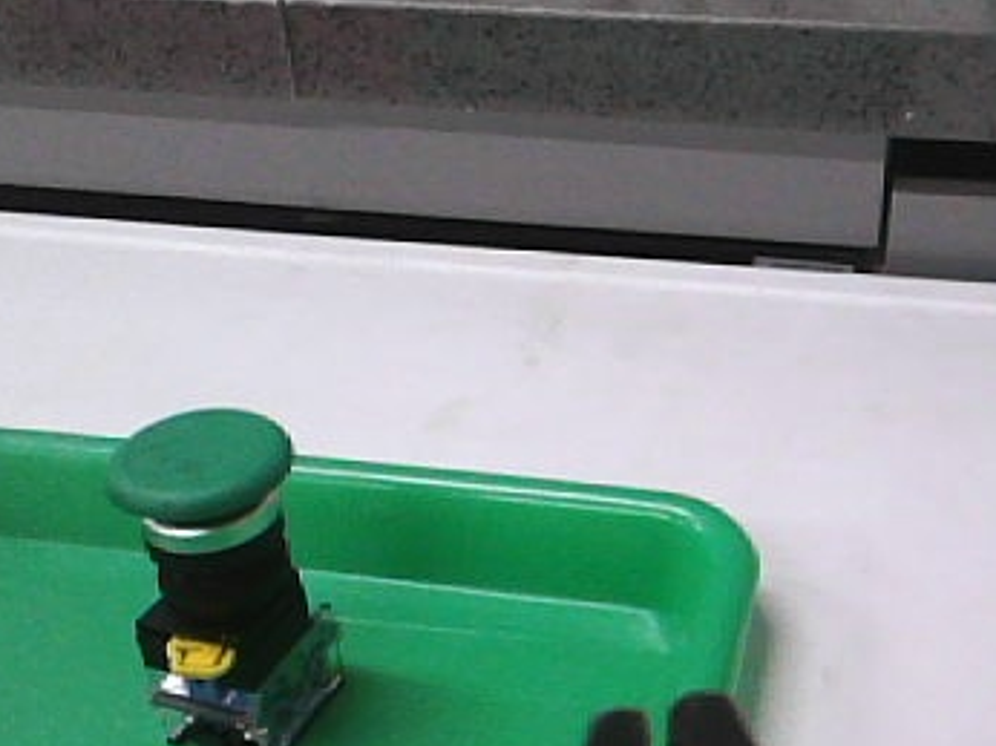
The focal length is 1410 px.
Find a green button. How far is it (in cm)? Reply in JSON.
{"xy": [202, 465], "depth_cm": 30.1}
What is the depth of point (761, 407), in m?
0.46
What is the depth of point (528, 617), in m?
0.38
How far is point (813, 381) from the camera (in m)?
0.48
